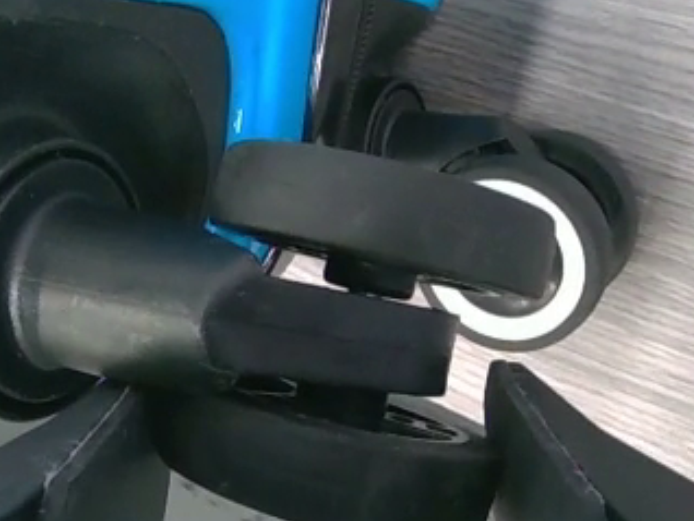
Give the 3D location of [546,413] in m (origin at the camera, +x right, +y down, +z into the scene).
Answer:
(0.026, 0.020, 0.112)

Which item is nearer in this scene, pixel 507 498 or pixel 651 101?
pixel 507 498

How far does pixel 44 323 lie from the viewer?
0.400 feet

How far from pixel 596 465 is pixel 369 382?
0.04 meters

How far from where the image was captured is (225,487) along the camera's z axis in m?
0.11

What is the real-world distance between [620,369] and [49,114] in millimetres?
194

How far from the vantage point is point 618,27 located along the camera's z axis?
0.25 meters

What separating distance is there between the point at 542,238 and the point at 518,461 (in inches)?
1.77

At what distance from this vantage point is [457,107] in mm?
278

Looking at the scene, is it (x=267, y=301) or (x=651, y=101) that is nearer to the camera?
(x=267, y=301)

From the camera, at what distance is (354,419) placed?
122 millimetres

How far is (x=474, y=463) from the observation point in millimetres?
96

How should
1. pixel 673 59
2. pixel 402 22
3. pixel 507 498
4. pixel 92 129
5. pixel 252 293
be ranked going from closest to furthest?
1. pixel 507 498
2. pixel 252 293
3. pixel 92 129
4. pixel 673 59
5. pixel 402 22

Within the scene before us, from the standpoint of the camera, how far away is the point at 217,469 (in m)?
0.10

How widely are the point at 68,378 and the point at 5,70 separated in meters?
0.05

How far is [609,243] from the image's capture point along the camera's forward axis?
0.22 metres

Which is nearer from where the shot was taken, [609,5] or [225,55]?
[225,55]

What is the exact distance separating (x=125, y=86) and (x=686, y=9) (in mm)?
171

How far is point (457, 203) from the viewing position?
12.3cm

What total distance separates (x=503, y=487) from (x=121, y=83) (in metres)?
0.10

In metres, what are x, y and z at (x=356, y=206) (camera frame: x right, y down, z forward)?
(0.001, -0.008, 0.120)

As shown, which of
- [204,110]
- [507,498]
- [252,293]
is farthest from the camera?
[204,110]

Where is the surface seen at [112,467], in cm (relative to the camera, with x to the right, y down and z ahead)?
(-2.8, 2.5, 10.2)
